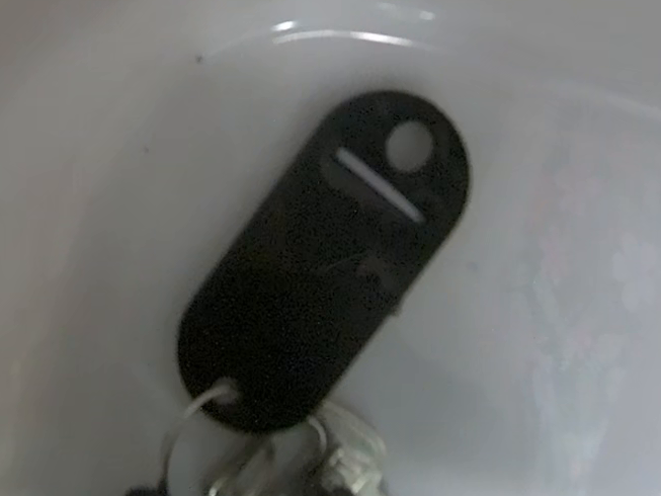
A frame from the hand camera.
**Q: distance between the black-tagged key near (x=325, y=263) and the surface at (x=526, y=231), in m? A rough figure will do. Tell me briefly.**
About 0.03 m, straight-line.

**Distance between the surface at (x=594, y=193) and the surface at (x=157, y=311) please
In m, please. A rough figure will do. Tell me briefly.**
Somewhere around 0.06 m.

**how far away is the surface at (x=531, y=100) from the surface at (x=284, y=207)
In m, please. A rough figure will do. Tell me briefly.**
approx 0.03 m

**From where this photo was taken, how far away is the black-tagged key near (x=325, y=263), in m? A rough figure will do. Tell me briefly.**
Maybe 0.09 m.

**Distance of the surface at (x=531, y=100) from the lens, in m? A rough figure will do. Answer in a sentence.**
The camera is 0.09 m from the surface at (x=531, y=100).

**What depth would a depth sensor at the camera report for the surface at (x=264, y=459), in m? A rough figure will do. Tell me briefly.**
About 0.10 m from the camera.

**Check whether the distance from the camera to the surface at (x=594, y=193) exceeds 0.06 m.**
yes

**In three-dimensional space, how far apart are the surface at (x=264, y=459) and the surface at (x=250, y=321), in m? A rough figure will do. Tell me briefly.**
0.02 m or so.

